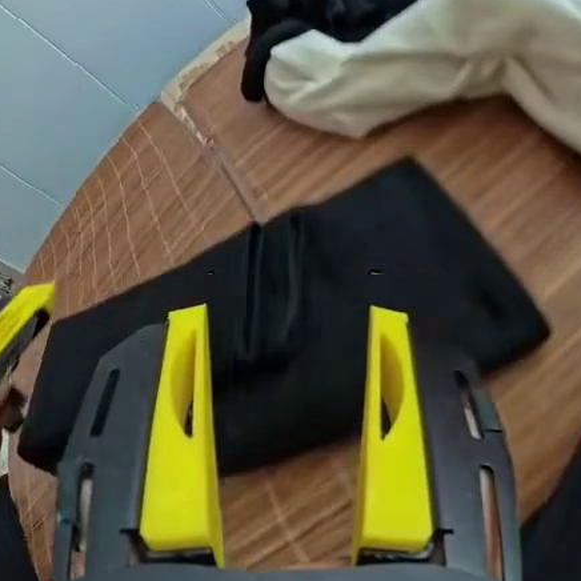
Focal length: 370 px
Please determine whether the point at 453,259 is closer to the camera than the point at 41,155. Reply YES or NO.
YES.
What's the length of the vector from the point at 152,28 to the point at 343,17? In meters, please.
1.36 meters.
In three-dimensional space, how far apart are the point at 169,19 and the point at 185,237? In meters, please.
1.45 meters.
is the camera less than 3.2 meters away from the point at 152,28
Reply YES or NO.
YES.
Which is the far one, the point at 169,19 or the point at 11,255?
The point at 11,255.
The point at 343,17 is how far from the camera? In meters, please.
0.50 meters.
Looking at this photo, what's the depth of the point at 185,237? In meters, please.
0.57 meters.
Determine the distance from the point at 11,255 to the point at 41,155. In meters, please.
0.58 meters.
